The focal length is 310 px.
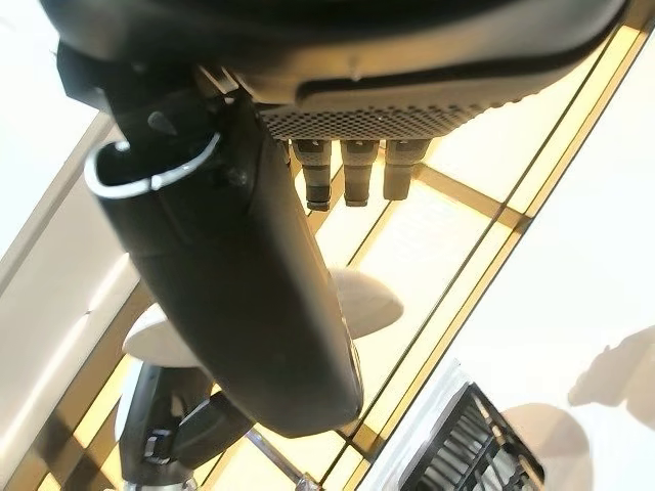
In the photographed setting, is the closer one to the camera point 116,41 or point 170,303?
point 116,41

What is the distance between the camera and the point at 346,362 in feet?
0.290

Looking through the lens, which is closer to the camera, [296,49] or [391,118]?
[296,49]

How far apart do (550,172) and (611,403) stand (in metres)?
0.768

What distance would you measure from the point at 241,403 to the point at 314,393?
0.021 m

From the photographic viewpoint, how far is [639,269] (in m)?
0.320

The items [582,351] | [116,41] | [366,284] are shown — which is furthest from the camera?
[582,351]

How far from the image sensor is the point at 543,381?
0.362 meters

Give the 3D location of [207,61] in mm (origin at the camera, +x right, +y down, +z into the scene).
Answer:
(-19, -30, 48)

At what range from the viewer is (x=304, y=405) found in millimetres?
86

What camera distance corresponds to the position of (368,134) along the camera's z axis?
0.263 feet

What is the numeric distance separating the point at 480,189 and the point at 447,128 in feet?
2.947

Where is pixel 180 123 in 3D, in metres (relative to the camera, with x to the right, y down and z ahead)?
(-0.024, -0.022, 0.050)

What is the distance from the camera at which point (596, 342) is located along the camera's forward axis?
31.6 centimetres

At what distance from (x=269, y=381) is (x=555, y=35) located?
86 millimetres

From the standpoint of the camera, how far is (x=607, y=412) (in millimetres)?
247

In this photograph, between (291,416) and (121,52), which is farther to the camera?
(291,416)

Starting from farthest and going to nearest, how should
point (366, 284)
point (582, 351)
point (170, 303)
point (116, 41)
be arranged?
point (582, 351)
point (366, 284)
point (170, 303)
point (116, 41)

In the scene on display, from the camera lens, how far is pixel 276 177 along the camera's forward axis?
0.201 feet

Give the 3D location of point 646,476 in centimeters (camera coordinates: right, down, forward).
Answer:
(19.3, 13.3, 18.2)

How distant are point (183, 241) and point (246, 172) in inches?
0.69

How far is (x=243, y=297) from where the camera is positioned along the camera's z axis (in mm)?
64
